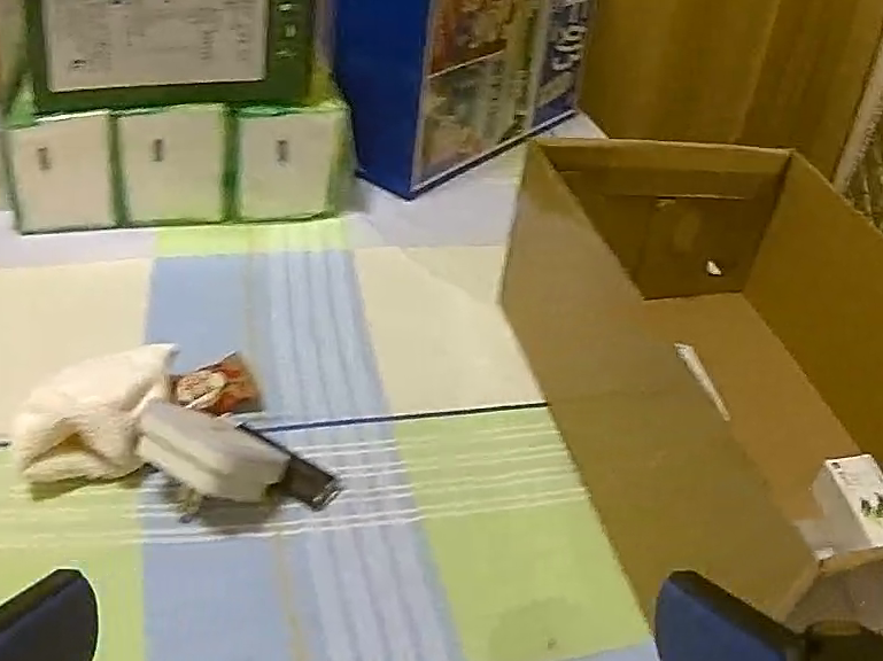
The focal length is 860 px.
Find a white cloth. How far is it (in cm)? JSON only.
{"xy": [78, 421], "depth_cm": 42.0}
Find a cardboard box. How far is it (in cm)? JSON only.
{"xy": [831, 349], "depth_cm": 53.5}
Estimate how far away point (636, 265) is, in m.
0.589
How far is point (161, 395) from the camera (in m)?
0.448
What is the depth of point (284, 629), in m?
0.389
